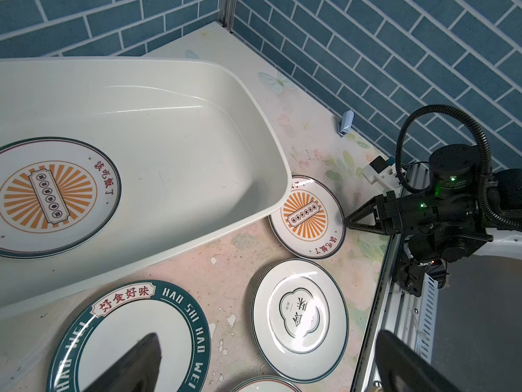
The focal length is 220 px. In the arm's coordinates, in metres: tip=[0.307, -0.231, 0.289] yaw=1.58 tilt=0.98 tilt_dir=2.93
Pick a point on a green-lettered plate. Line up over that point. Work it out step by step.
Green-lettered plate: pixel (124, 318)
Where the gripper would land: (207, 339)
Gap right in the picture ≈ -0.114 m
Gap up in the picture ≈ 0.024 m
Picture right, in the arm's axes = (cos(yaw), sin(yaw)) = (cos(1.58), sin(1.58)) = (-0.009, 1.000)
Picture up, in the arm's axes = (-sin(yaw), cos(yaw)) = (-1.000, -0.009)
Move = gap right * picture right + gap up * picture up = -0.114 * (-0.009, 1.000) + 0.024 * (-1.000, -0.009) = (-0.023, -0.114) m
New position = tip + move = (0.307, -0.231) + (-0.023, -0.114) = (0.284, -0.345) m
Length of the move = sqrt((-0.023)^2 + (-0.114)^2) = 0.116 m
Lined up to begin with (within 0.02 m)? 0.116 >= 0.02, so no
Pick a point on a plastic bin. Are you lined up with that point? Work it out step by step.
Plastic bin: pixel (182, 153)
Where the gripper would land: (207, 339)
Gap right in the picture ≈ -0.083 m
Gap up in the picture ≈ 0.299 m
Picture right, in the arm's axes = (cos(yaw), sin(yaw)) = (cos(1.58), sin(1.58)) = (-0.009, 1.000)
Picture up, in the arm's axes = (-sin(yaw), cos(yaw)) = (-1.000, -0.009)
Move = gap right * picture right + gap up * picture up = -0.083 * (-0.009, 1.000) + 0.299 * (-1.000, -0.009) = (-0.298, -0.086) m
New position = tip + move = (0.307, -0.231) + (-0.298, -0.086) = (0.009, -0.317) m
Length of the move = sqrt((-0.298)^2 + (-0.086)^2) = 0.310 m
Lined up (within 0.02 m)? 0.310 >= 0.02, so no
